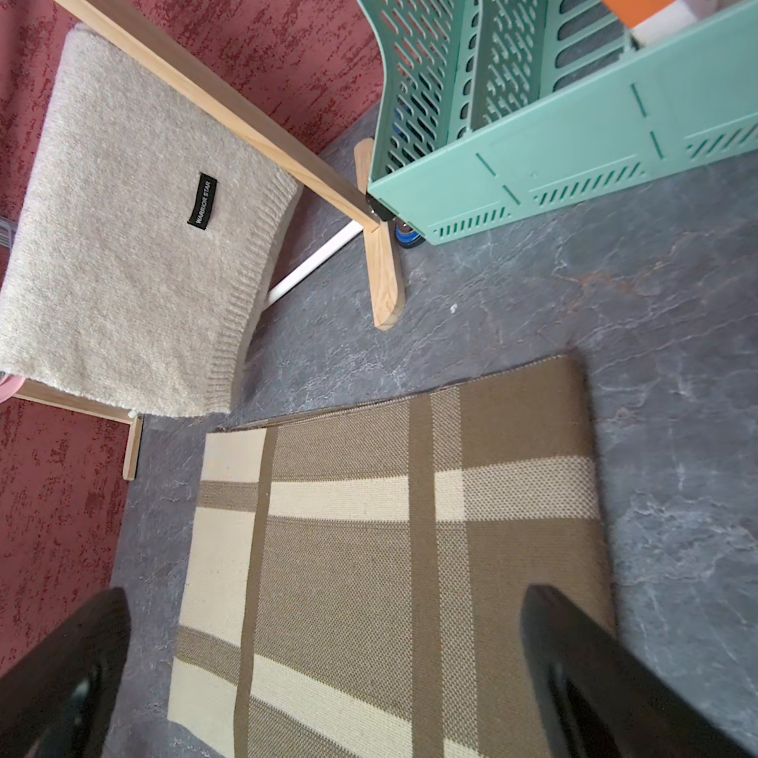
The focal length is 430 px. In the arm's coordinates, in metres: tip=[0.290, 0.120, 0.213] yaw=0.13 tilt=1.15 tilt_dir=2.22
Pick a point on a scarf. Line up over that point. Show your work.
Scarf: pixel (403, 558)
Where the gripper would land: (618, 606)
Error right in the picture ≈ -0.125 m
Error up in the picture ≈ 0.028 m
Picture right, in the arm's axes = (cos(yaw), sin(yaw)) = (cos(0.13), sin(0.13)) = (0.992, 0.130)
Picture up, in the arm's axes = (-sin(yaw), cos(yaw)) = (-0.130, 0.992)
Move = error right * picture right + error up * picture up = -0.125 * (0.992, 0.130) + 0.028 * (-0.130, 0.992) = (-0.128, 0.012) m
New position = tip + move = (0.290, 0.120) + (-0.128, 0.012) = (0.162, 0.132) m
Distance to move = sqrt((-0.128)^2 + 0.012^2) = 0.129 m
Lined up before the move (within 0.02 m)? 0.129 >= 0.02, so no
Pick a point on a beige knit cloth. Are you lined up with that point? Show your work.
Beige knit cloth: pixel (126, 249)
Where the gripper would land: (618, 606)
Error right in the picture ≈ -0.266 m
Error up in the picture ≈ 0.268 m
Picture right, in the arm's axes = (cos(yaw), sin(yaw)) = (cos(0.13), sin(0.13)) = (0.992, 0.130)
Picture up, in the arm's axes = (-sin(yaw), cos(yaw)) = (-0.130, 0.992)
Move = error right * picture right + error up * picture up = -0.266 * (0.992, 0.130) + 0.268 * (-0.130, 0.992) = (-0.299, 0.231) m
New position = tip + move = (0.290, 0.120) + (-0.299, 0.231) = (-0.009, 0.351) m
Distance to move = sqrt((-0.299)^2 + 0.231^2) = 0.378 m
Lined up (within 0.02 m)? 0.378 >= 0.02, so no
